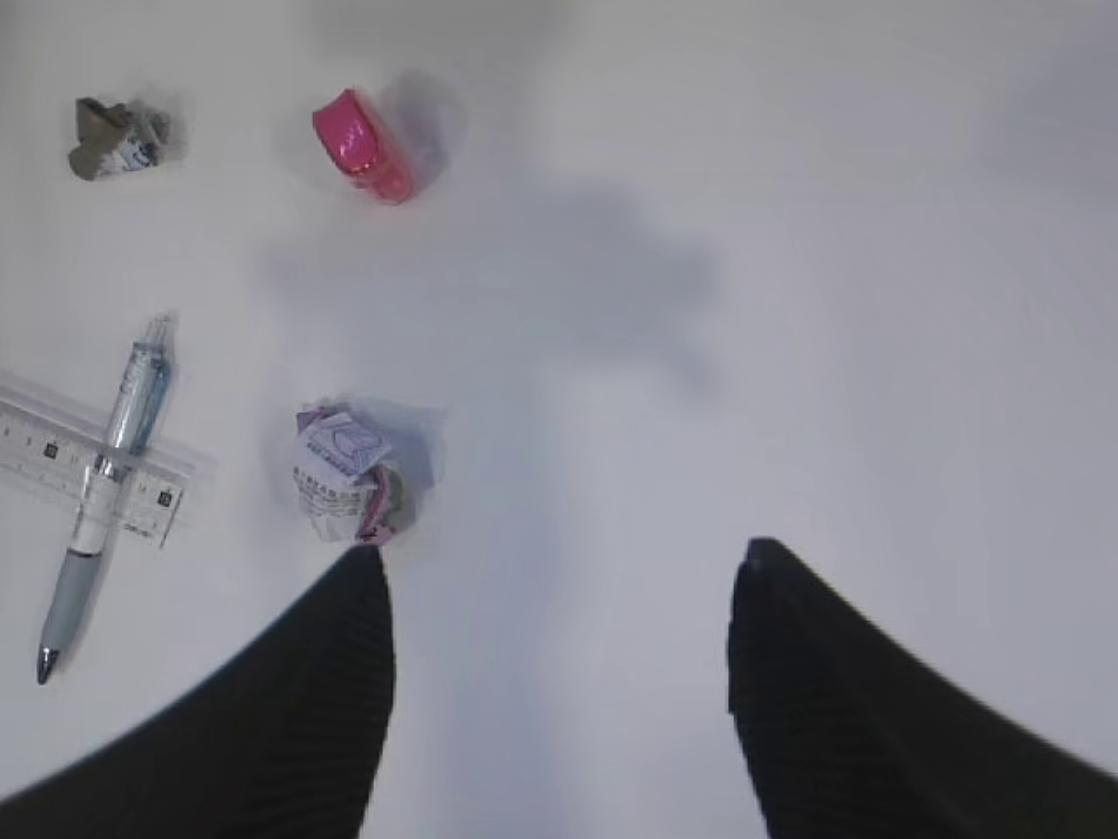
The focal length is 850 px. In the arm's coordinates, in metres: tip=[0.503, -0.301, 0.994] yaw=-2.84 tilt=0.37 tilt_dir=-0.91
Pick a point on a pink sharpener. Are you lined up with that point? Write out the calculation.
Pink sharpener: pixel (351, 130)
Going straight down, the gripper lands at: (615, 407)
Offset right in the image ≈ -0.091 m
Offset up in the image ≈ 0.098 m
Image right, in the arm's axes = (cos(yaw), sin(yaw)) = (cos(-2.84), sin(-2.84)) = (-0.955, -0.297)
Image up, in the arm's axes = (-sin(yaw), cos(yaw)) = (0.297, -0.955)
Move = offset right · image right + offset up · image up = -0.091 · (-0.955, -0.297) + 0.098 · (0.297, -0.955) = (0.116, -0.067) m
Goal = tip + move = (0.503, -0.301) + (0.116, -0.067) = (0.619, -0.368) m
Distance to move = √(0.116² + (-0.067)²) = 0.134 m
Lined up (within 0.02 m)? 0.134 ≥ 0.02, so no
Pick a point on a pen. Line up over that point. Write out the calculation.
Pen: pixel (149, 366)
Going straight down, the gripper lands at: (615, 407)
Offset right in the image ≈ -0.180 m
Offset up in the image ≈ 0.014 m
Image right, in the arm's axes = (cos(yaw), sin(yaw)) = (cos(-2.84), sin(-2.84)) = (-0.955, -0.297)
Image up, in the arm's axes = (-sin(yaw), cos(yaw)) = (0.297, -0.955)
Move = offset right · image right + offset up · image up = -0.180 · (-0.955, -0.297) + 0.014 · (0.297, -0.955) = (0.176, 0.040) m
Goal = tip + move = (0.503, -0.301) + (0.176, 0.040) = (0.679, -0.261) m
Distance to move = √(0.176² + 0.040²) = 0.180 m
Lined up before the move (within 0.02 m)? 0.180 ≥ 0.02, so no
